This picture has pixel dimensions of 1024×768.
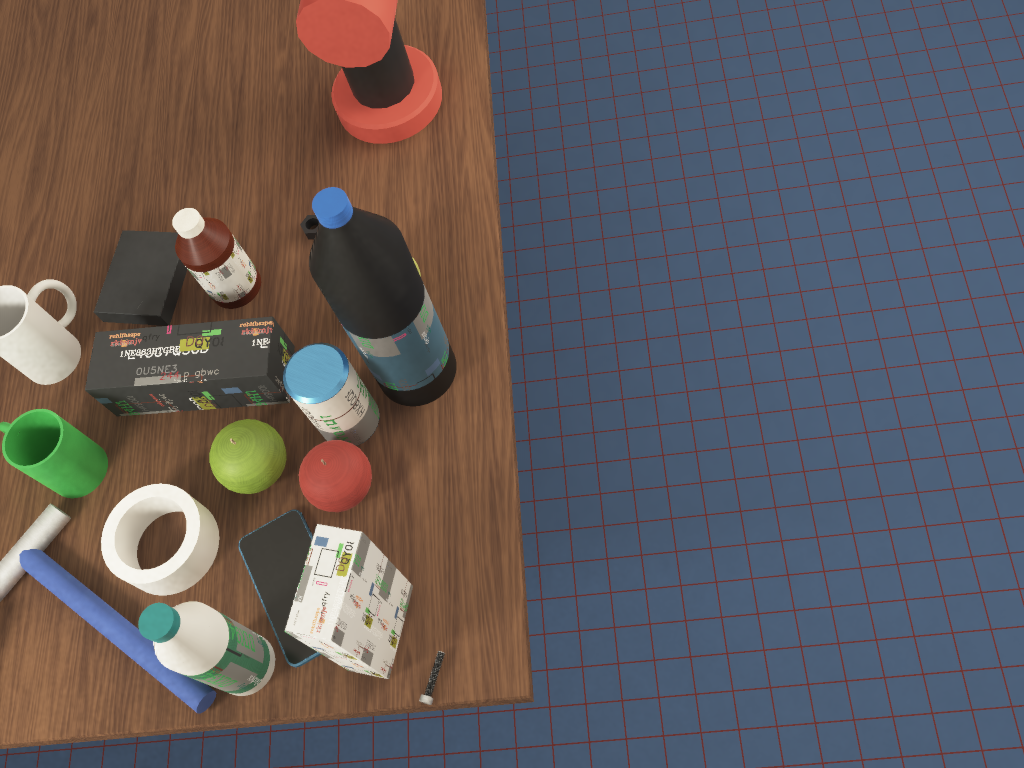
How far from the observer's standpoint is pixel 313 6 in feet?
3.512

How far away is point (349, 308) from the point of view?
90.7 centimetres

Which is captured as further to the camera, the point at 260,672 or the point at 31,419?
the point at 31,419

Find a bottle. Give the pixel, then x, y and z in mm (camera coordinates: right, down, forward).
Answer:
(208, 647), at (-257, 223, 866)

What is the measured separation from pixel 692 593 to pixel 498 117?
108.1 cm

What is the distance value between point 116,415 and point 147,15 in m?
0.615

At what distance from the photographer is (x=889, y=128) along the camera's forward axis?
200.8 cm

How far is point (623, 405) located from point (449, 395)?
2.597 feet

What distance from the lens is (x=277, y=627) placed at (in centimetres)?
100.3

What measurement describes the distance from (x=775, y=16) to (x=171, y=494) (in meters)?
1.704

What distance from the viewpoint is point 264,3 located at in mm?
1393

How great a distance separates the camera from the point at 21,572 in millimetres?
1063

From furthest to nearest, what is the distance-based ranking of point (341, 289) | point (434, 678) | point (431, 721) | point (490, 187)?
point (431, 721) > point (490, 187) > point (434, 678) > point (341, 289)

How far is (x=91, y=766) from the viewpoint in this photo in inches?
66.94

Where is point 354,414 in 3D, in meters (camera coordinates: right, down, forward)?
(-0.159, 0.031, 1.029)

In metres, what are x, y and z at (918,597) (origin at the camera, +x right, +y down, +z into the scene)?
(0.645, 0.339, 1.621)

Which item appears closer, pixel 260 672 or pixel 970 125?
pixel 260 672

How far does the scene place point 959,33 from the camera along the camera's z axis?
2.082 metres
